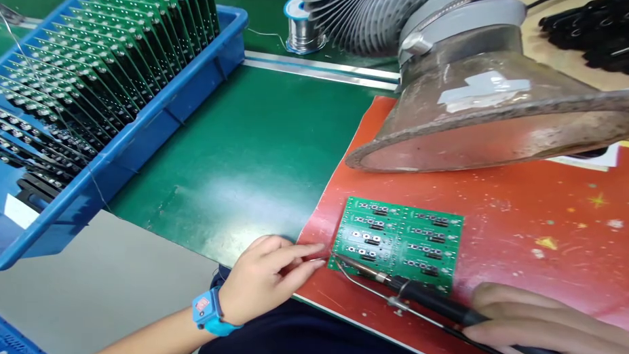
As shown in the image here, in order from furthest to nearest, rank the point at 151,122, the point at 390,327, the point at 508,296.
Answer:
1. the point at 151,122
2. the point at 390,327
3. the point at 508,296

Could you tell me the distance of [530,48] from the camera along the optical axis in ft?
1.227

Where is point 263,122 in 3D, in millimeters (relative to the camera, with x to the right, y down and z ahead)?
(-80, -109, 332)

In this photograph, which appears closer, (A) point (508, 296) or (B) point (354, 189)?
(A) point (508, 296)

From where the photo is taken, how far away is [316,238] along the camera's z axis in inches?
10.18

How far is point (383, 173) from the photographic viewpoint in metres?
0.305

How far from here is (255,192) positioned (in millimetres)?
278

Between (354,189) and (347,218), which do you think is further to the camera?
(354,189)

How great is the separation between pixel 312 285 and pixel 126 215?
0.962 ft

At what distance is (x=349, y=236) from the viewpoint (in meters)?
0.252

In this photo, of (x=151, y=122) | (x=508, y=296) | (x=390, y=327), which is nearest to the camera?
(x=508, y=296)

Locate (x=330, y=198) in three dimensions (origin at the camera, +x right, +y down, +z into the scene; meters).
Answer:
(0.018, 0.038, 0.283)

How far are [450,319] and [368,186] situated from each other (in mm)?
179

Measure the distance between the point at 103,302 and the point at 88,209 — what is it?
1104mm

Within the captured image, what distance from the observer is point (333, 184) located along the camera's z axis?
11.48 inches

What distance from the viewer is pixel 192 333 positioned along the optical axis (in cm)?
15.9

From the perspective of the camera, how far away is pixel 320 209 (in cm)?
27.5

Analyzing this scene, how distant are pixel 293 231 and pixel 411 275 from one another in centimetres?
13.6

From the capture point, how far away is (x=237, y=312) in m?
0.170

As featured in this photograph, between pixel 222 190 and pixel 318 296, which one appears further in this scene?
pixel 222 190

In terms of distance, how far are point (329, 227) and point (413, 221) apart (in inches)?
3.55

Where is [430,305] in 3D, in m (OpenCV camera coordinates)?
(0.089, 0.135, 0.178)

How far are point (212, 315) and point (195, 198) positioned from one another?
0.187m
